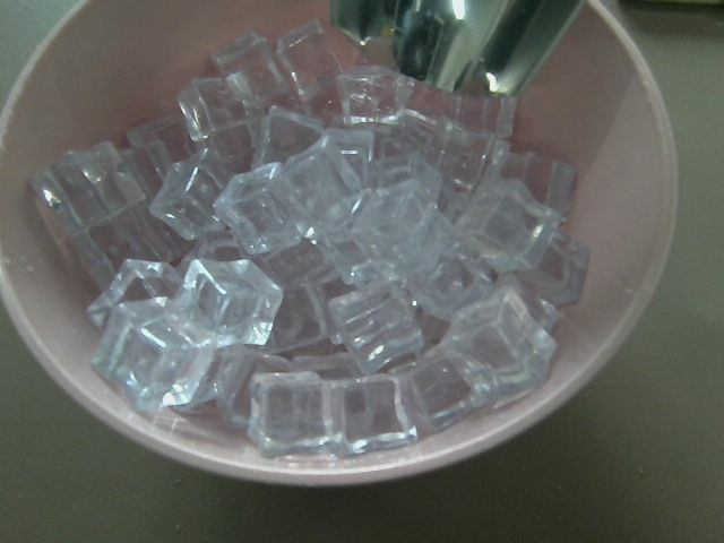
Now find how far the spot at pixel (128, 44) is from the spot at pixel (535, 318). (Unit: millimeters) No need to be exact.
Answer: approximately 175 mm
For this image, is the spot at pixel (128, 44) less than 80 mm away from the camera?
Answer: no
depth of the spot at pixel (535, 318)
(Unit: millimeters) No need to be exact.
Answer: approximately 163 mm
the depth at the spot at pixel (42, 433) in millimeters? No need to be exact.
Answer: approximately 222 mm
